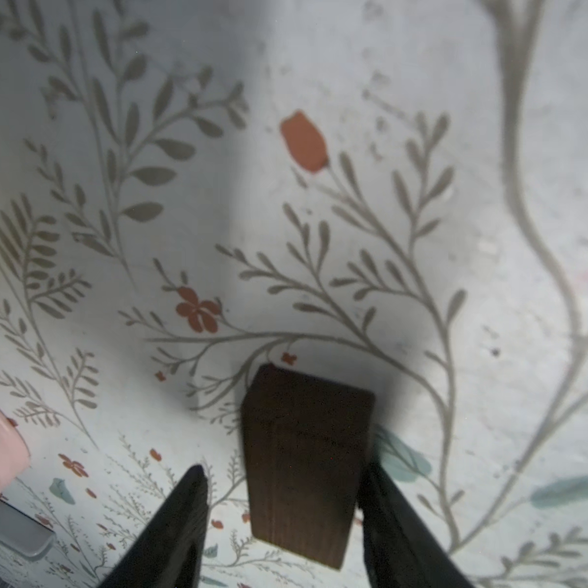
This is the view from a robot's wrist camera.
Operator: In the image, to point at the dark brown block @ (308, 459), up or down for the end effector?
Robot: Up
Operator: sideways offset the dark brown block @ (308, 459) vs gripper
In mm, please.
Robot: Right 3 millimeters
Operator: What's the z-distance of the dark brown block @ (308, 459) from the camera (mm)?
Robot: Approx. 75 millimeters
